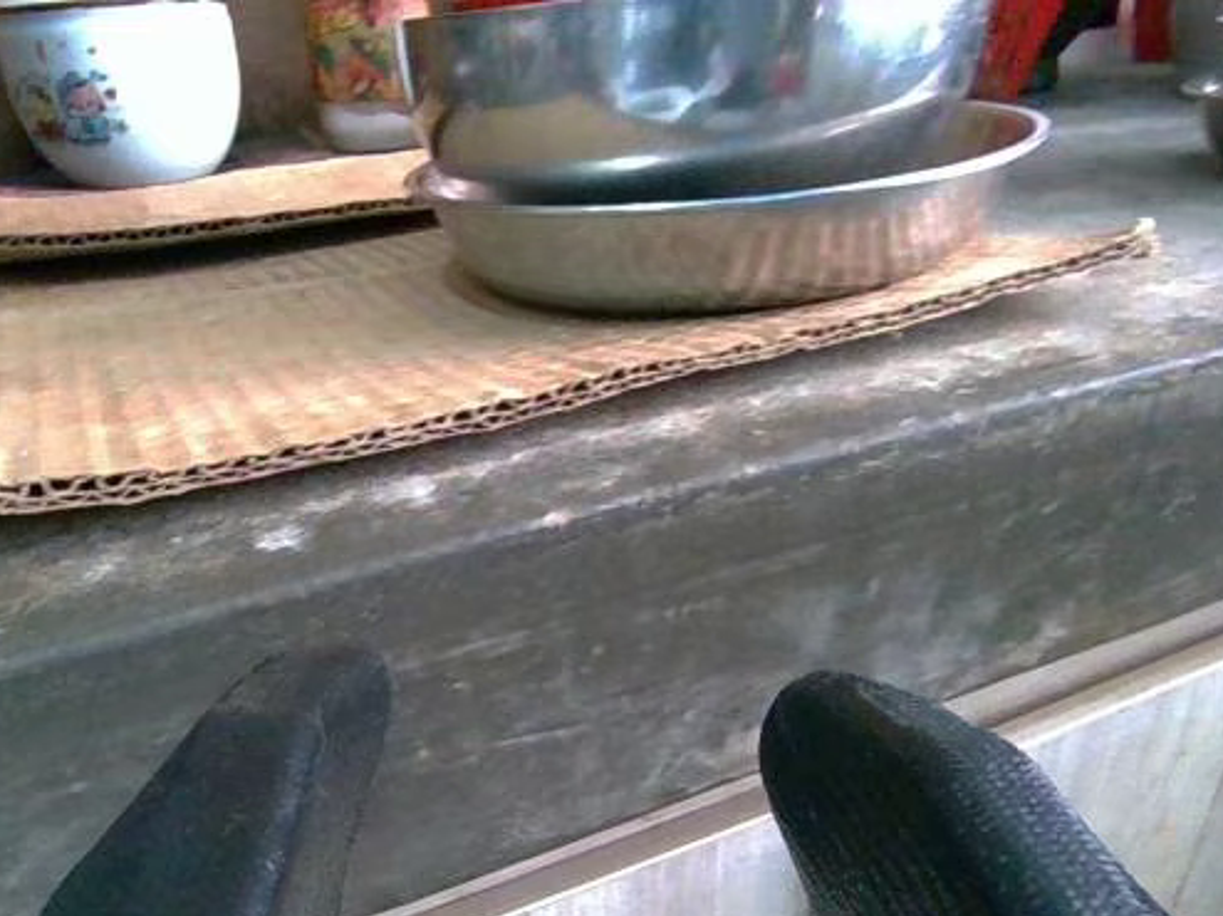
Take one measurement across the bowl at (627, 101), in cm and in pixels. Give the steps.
Real size ≈ 12.8 cm
Edges: (412, 101), (959, 101)
Size in the image = 959 − 412 = 547 px
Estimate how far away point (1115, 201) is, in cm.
34.0
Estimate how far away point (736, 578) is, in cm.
19.1
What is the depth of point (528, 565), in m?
0.17
